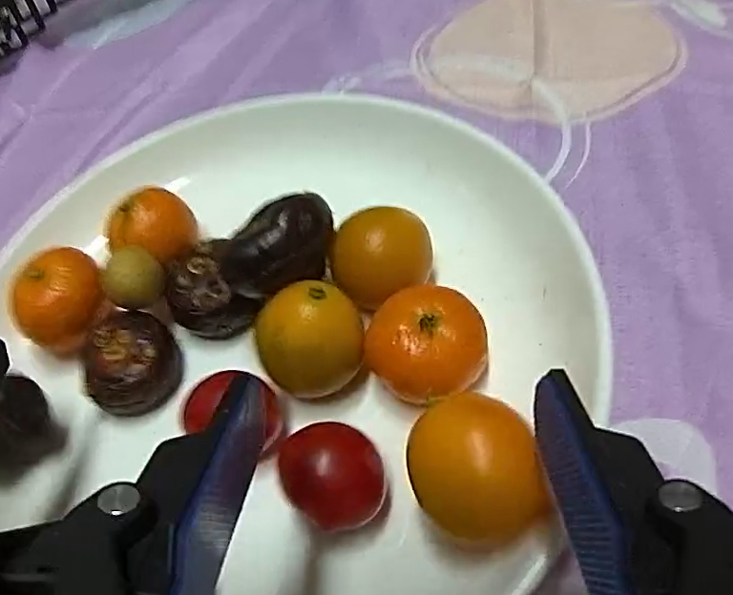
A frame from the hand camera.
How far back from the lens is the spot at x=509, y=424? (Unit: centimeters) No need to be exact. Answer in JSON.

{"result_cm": 14}

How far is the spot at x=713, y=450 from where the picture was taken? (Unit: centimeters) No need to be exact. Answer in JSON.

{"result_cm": 16}

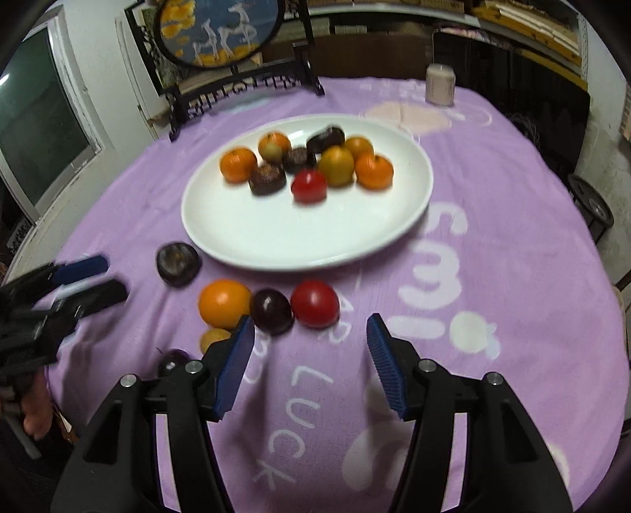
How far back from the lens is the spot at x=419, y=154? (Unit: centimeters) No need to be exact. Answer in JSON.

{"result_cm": 21}

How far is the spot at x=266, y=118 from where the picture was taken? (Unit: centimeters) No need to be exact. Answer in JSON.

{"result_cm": 40}

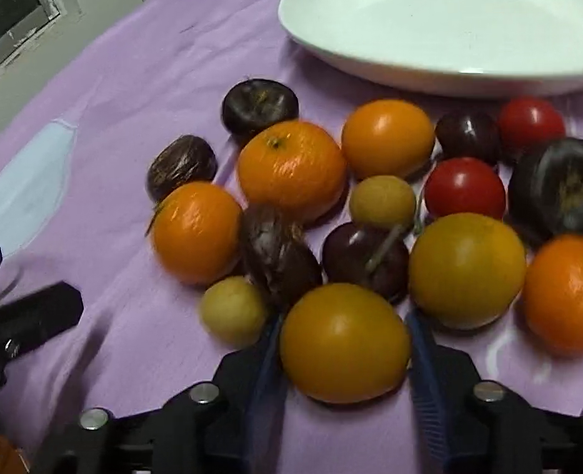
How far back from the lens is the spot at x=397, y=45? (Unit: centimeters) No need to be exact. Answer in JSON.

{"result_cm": 21}

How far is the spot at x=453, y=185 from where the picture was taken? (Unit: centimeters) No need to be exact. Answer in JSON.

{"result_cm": 12}

